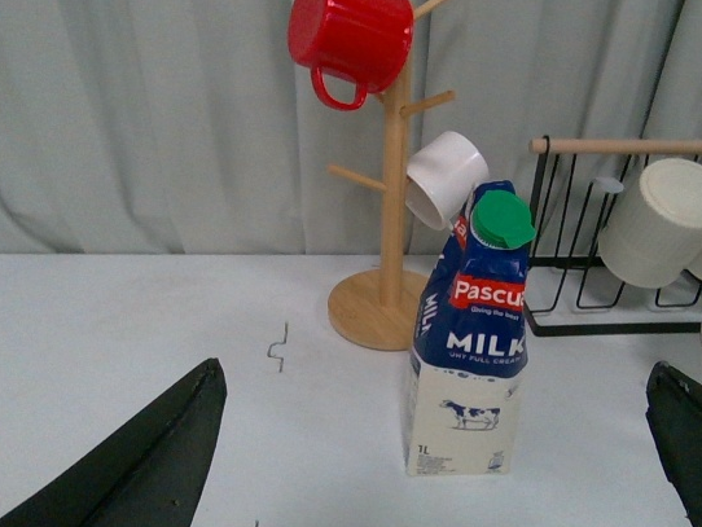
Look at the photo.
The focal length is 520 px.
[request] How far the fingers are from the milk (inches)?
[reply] About 7.4 inches straight-line.
